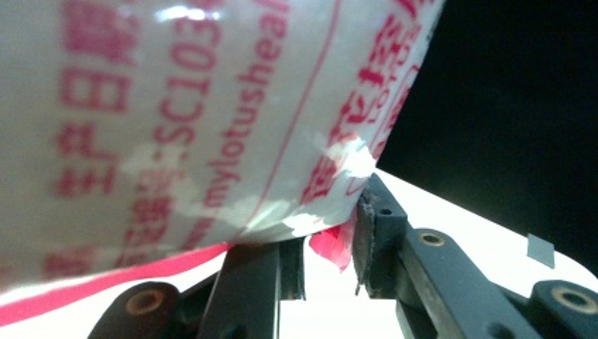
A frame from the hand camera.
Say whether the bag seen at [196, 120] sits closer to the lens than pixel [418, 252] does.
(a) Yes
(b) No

(a)

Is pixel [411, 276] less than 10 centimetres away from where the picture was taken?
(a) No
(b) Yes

(b)

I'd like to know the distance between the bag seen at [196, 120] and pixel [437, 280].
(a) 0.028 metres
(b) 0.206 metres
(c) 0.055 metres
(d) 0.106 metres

(c)

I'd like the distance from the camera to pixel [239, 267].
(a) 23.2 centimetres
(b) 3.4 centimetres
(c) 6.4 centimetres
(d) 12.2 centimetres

(c)

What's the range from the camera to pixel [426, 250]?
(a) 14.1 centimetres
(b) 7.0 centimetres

(b)

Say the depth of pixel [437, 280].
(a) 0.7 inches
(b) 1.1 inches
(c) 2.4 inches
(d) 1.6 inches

(c)

